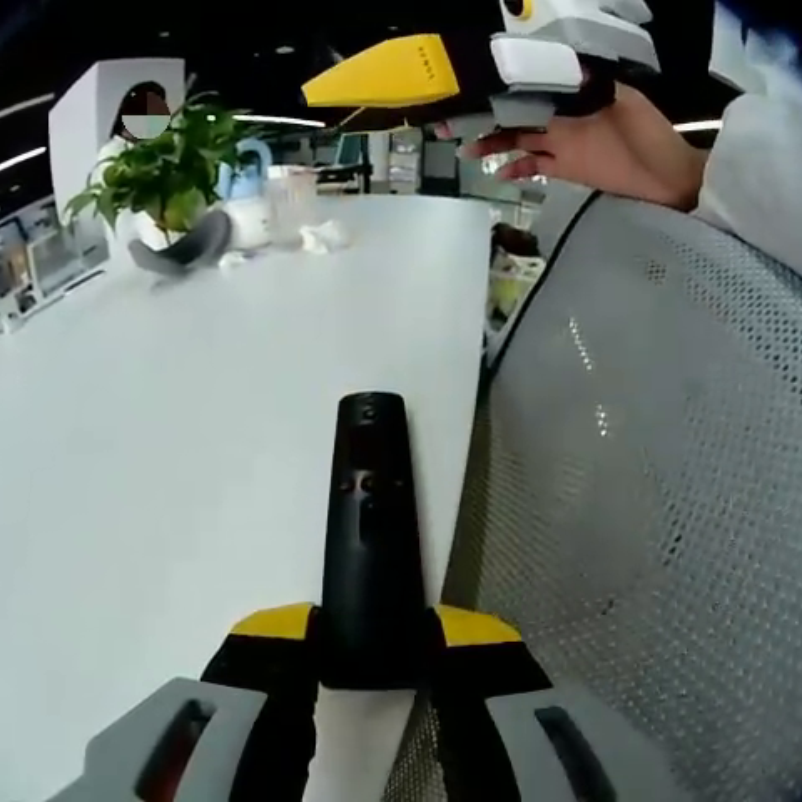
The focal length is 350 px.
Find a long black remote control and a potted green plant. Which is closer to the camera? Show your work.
Long black remote control: at (373, 609), depth ≈ 10.2 cm
Potted green plant: at (162, 179), depth ≈ 38.8 cm
Comparison: 10.2 < 38.8
Closer: long black remote control
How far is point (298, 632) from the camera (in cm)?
8.3
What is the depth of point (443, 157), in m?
4.42
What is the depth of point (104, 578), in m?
0.12
